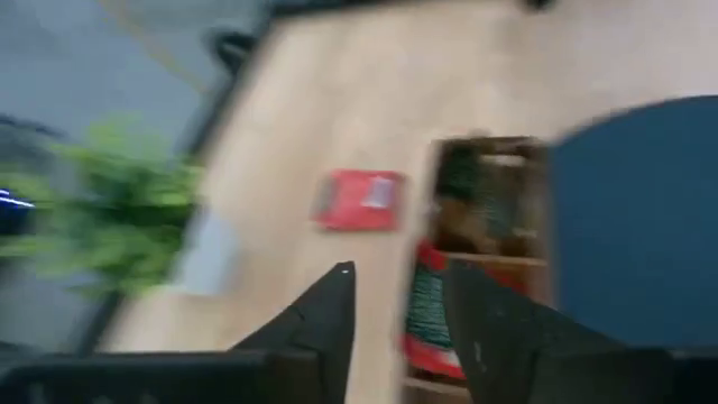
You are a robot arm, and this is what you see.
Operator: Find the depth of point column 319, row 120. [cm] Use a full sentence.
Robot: Point column 319, row 120 has a depth from the camera of 41 cm.
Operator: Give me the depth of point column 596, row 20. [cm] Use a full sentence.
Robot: The camera sees point column 596, row 20 at a depth of 36 cm.
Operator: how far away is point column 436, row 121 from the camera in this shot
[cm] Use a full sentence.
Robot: From where the picture was taken, point column 436, row 121 is about 36 cm away.
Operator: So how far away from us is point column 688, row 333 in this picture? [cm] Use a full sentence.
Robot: From where the picture was taken, point column 688, row 333 is about 21 cm away.
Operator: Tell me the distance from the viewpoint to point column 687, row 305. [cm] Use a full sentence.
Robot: Measured from the camera, point column 687, row 305 is 21 cm away.
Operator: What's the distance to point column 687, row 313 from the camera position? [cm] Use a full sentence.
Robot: In camera coordinates, point column 687, row 313 has a depth of 21 cm.
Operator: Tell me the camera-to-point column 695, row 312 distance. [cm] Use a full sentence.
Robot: Point column 695, row 312 lies at roughly 21 cm from the camera.
